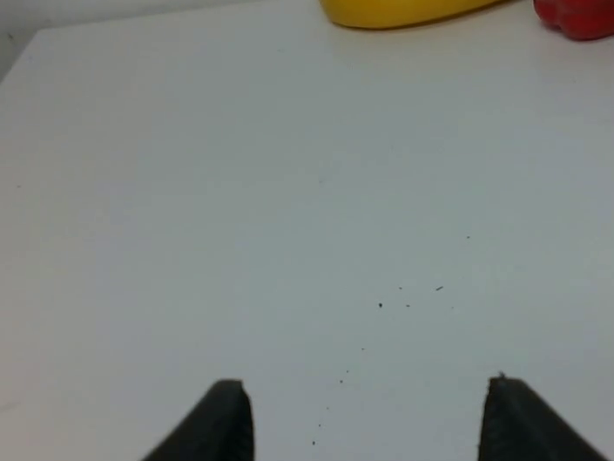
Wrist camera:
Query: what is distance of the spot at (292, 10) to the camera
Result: Around 0.533 m.
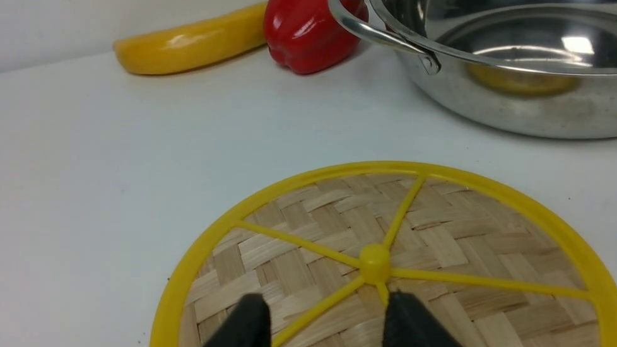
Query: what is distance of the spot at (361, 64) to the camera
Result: Around 0.480 m.
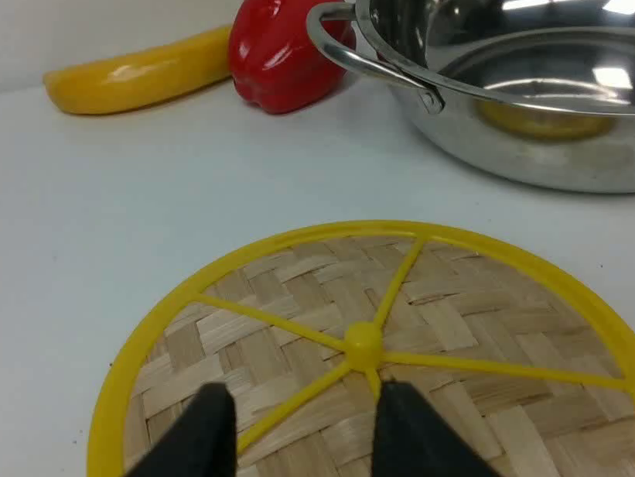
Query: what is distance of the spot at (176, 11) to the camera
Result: Around 0.523 m.
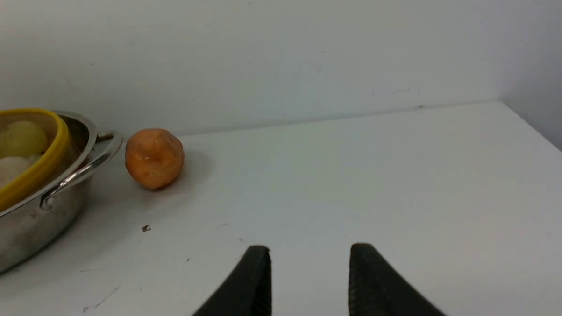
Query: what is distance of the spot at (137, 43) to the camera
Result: Around 0.544 m.
